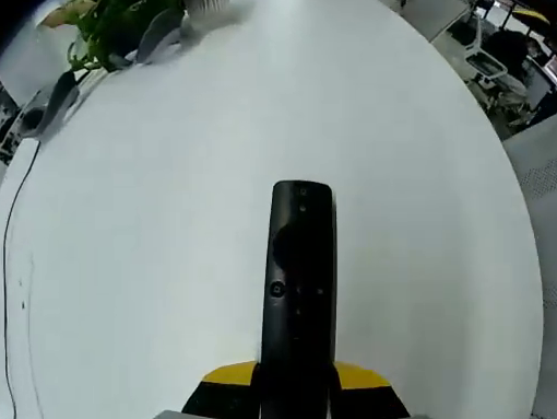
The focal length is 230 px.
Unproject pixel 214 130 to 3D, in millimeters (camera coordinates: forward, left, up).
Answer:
(190, 56, 70)

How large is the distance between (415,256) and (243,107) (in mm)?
190

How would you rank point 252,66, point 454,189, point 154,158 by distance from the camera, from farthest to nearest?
point 252,66
point 154,158
point 454,189

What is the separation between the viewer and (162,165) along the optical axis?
0.587ft

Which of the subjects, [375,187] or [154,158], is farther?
[154,158]

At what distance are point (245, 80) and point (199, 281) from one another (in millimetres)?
207

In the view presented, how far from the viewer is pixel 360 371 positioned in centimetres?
7.8

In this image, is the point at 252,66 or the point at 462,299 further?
the point at 252,66

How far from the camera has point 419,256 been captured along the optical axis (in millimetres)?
132

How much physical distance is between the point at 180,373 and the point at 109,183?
0.589ft

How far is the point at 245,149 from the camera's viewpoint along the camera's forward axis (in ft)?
0.582

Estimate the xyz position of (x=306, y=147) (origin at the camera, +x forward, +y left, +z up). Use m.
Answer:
(0.174, -0.021, 0.049)

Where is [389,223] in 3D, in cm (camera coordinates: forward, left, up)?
(14.4, -7.5, -0.8)

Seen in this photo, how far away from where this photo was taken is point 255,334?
120 mm

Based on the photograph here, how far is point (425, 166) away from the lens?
0.536 ft

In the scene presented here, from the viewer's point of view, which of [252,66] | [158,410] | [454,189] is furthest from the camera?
[252,66]

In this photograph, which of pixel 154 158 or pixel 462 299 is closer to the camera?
pixel 462 299

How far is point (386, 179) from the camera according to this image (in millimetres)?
158

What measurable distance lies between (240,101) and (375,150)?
0.132 metres

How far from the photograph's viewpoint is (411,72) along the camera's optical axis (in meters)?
0.233

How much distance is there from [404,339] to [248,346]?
9.7 centimetres

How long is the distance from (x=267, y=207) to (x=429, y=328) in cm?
13.7

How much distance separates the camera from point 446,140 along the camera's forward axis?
17.7cm
